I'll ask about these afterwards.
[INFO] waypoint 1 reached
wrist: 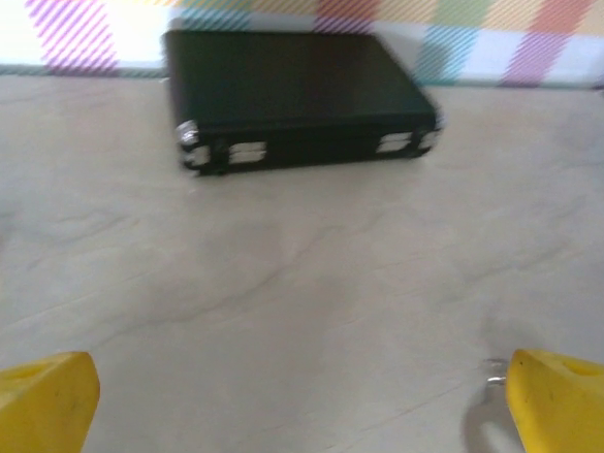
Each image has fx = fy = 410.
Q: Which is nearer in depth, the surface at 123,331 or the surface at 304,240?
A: the surface at 123,331
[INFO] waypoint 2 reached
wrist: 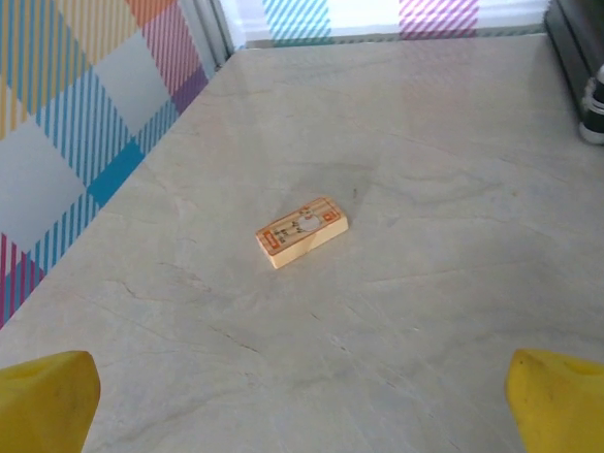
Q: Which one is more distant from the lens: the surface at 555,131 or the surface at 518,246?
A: the surface at 555,131
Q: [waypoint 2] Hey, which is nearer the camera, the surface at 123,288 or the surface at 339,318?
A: the surface at 339,318
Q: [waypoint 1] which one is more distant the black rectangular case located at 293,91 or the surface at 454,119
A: the surface at 454,119
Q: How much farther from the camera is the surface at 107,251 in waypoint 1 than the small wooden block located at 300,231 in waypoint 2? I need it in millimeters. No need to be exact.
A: 73 mm
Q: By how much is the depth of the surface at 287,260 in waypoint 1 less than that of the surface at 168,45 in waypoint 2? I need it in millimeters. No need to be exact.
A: 133 mm
